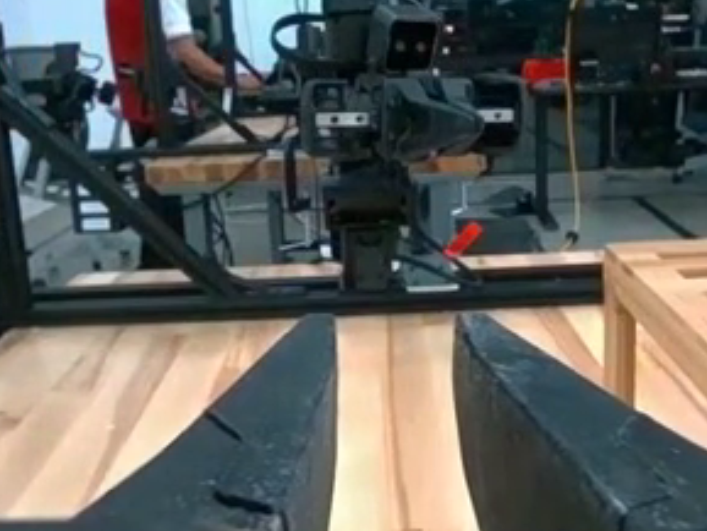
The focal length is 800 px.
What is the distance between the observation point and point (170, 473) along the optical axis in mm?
65

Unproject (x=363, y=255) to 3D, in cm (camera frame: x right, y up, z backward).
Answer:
(0.9, 1.0, -78.4)

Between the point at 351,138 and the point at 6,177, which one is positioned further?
the point at 6,177

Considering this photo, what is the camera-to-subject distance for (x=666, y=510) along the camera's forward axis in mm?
61

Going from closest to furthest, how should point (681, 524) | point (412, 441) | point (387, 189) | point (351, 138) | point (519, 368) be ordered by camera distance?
point (681, 524), point (519, 368), point (412, 441), point (351, 138), point (387, 189)

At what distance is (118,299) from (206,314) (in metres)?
0.113

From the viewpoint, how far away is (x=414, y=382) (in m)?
0.630

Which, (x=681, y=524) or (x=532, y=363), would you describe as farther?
(x=532, y=363)

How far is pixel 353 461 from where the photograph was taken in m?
0.522

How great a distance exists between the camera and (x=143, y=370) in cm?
68.6

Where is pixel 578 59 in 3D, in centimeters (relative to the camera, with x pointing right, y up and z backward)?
(119.7, 110.0, -423.8)

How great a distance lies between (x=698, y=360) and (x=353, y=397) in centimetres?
38.0

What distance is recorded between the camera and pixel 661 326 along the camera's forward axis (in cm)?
28.7

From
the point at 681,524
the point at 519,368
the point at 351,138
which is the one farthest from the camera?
the point at 351,138

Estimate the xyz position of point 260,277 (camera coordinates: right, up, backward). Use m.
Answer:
(-0.106, -0.013, -0.901)

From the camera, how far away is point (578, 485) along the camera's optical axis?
69mm

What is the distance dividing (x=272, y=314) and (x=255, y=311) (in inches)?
0.68

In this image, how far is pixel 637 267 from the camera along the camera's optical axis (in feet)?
1.075

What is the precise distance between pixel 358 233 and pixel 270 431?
2.323 ft

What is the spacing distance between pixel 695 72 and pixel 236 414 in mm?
4557

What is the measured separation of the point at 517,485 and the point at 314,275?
30.97 inches

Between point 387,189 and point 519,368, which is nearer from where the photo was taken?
point 519,368

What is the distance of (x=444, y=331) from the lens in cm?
73.4
